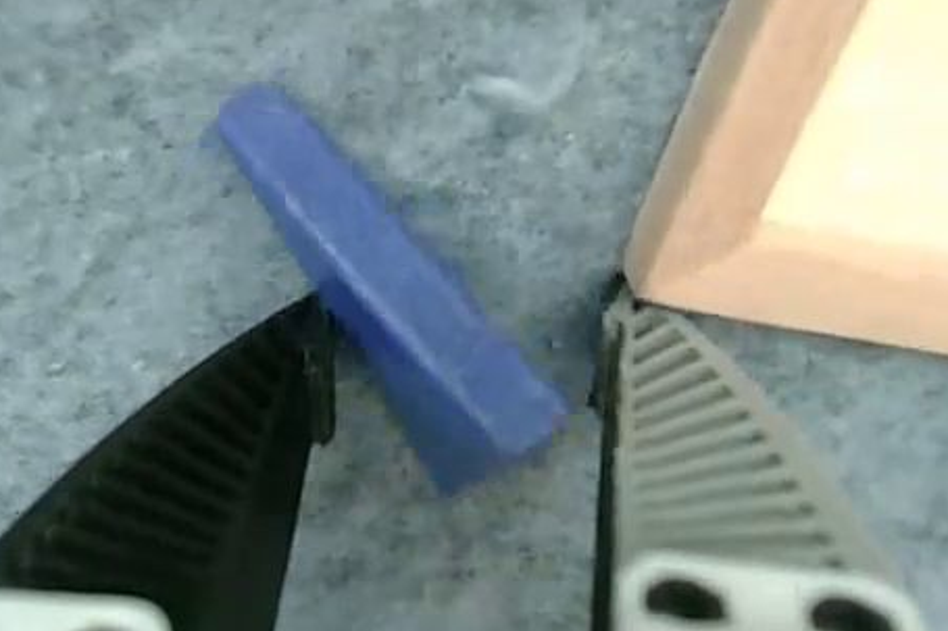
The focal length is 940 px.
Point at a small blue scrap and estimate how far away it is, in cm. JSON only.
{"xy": [471, 405], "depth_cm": 10.9}
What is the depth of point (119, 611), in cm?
7.4
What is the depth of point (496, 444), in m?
0.110
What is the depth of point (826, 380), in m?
0.125
